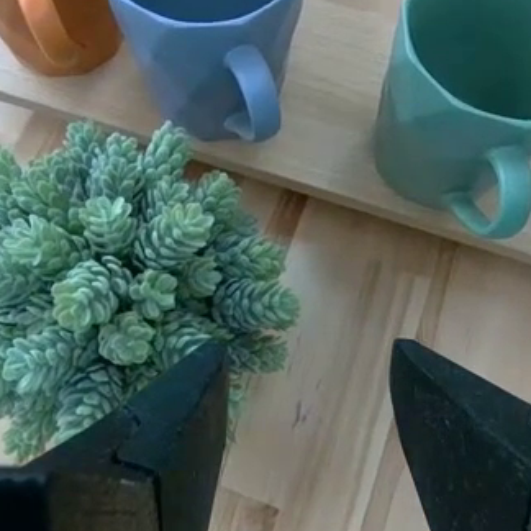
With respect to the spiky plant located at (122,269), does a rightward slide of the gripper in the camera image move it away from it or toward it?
away from it
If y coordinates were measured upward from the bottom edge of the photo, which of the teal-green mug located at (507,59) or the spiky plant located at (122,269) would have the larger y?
the teal-green mug
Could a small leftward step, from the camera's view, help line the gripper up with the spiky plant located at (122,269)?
yes
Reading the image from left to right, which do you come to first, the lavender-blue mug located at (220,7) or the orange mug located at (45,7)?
the orange mug
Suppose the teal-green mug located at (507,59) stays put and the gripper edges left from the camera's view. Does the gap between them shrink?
no
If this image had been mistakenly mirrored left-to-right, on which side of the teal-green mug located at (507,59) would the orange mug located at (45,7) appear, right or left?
right
